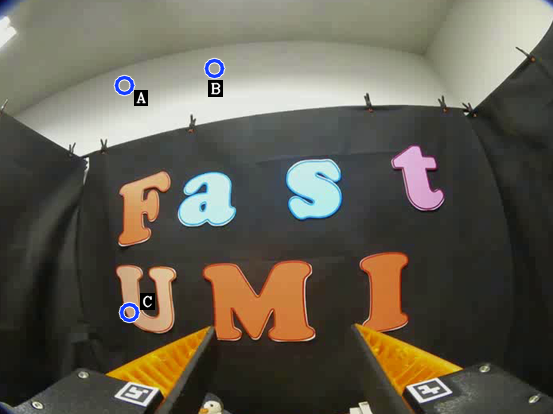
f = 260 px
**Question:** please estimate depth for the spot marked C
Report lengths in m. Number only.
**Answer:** 0.85

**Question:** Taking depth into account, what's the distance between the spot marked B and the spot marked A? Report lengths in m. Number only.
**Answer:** 0.76

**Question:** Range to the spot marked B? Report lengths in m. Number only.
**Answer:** 1.62

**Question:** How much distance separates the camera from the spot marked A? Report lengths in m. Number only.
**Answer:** 1.62

